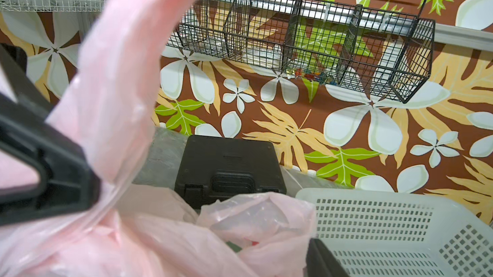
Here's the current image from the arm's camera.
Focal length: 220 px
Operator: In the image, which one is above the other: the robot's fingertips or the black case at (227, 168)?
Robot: The black case at (227, 168) appears above the robot's fingertips in the image.
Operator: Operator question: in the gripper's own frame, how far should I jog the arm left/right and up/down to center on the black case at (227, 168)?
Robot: Go 1.9 inches left and 8.6 inches down.
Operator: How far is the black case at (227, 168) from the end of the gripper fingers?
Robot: It's 16.0 inches.
